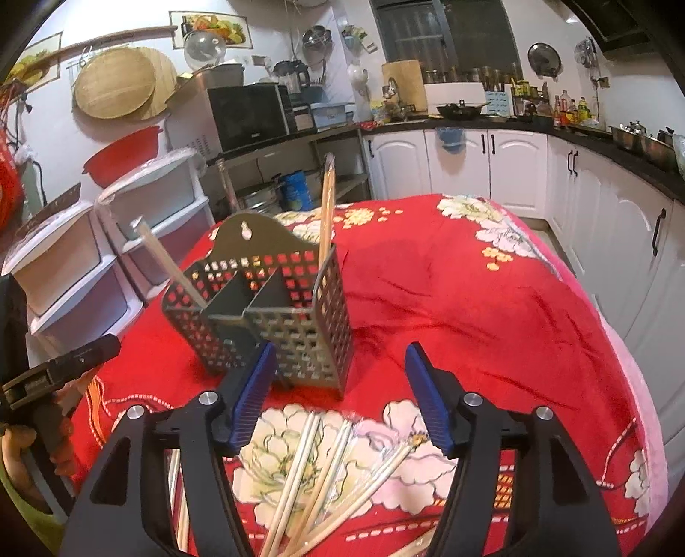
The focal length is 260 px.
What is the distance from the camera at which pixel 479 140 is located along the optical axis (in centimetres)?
126.9

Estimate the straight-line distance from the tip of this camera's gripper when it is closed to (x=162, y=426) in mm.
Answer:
91

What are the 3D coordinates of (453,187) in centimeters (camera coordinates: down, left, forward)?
(-61.6, -74.6, 153.7)

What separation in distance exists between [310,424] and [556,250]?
1.667 metres

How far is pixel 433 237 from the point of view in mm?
425

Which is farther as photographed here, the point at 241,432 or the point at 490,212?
the point at 490,212

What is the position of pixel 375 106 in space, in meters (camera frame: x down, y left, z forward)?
(-1.452, -0.293, 1.825)

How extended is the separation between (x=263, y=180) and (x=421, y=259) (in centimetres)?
125.8

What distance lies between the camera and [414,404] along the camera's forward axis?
0.680 feet

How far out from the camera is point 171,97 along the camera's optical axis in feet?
2.290

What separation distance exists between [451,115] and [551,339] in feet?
5.310

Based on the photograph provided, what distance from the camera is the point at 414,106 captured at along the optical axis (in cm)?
171.2

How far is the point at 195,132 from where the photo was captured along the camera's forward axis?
73.6 centimetres

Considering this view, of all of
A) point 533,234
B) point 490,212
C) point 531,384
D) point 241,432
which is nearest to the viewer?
point 241,432

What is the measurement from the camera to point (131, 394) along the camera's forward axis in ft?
0.858

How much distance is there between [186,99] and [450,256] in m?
1.021

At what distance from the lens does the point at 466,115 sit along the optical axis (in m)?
1.246

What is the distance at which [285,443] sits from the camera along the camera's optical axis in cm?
19.8

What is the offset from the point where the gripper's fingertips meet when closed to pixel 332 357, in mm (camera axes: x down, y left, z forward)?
(24, 7, 77)

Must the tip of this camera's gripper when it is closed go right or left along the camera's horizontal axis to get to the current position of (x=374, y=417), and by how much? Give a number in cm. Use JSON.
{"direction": "right", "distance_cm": 2.9}

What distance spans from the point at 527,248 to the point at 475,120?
4.535 feet

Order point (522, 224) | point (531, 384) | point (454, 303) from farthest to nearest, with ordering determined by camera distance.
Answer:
point (522, 224) > point (454, 303) > point (531, 384)

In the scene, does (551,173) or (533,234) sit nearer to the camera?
(533,234)

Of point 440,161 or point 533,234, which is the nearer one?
point 533,234

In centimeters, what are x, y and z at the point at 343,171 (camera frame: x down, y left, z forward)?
(-79.8, -2.9, 178.5)

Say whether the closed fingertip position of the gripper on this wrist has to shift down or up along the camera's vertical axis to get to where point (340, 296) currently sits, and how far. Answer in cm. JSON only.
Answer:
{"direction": "up", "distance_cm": 2.4}

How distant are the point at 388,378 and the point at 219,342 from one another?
167 mm
